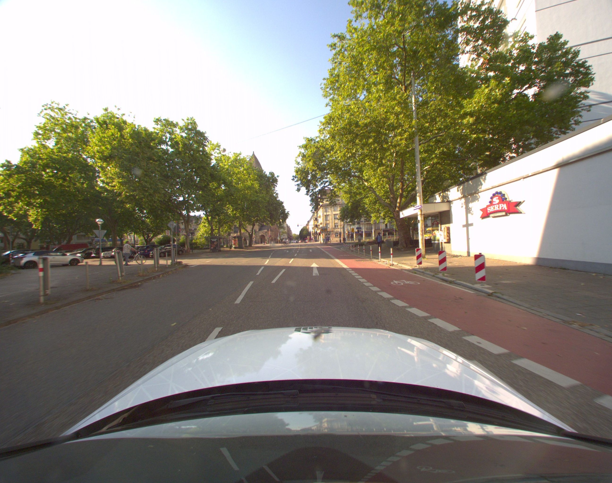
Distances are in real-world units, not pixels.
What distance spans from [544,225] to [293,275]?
9700 millimetres

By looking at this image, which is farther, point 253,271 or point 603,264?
point 253,271

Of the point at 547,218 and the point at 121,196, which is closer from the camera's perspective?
the point at 547,218

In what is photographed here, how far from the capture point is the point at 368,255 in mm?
19370

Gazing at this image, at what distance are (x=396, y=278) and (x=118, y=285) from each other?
1010 cm

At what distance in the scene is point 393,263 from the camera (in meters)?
12.9

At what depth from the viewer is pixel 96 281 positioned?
957cm

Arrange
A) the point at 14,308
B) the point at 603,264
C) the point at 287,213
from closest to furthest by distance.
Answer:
1. the point at 14,308
2. the point at 603,264
3. the point at 287,213

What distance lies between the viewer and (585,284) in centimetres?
591

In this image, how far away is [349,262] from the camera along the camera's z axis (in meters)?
14.3

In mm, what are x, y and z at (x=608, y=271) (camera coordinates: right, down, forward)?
(8623, 906, 6627)

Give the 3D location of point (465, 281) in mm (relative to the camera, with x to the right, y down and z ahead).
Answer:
(4870, 1283, 7159)

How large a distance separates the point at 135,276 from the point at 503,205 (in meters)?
16.9

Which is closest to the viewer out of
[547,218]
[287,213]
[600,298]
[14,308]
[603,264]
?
[600,298]

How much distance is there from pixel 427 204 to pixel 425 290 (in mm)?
10792

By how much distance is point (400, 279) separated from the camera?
814 centimetres

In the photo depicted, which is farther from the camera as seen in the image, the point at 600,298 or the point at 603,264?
the point at 603,264

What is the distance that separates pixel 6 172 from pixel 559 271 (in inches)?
1900

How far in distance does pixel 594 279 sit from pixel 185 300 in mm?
10972

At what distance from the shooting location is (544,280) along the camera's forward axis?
6555 mm

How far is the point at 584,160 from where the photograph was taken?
713 centimetres

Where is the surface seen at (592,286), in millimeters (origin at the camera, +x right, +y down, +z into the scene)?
(6962, 1143, 5657)

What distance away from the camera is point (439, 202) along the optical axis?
1531 centimetres
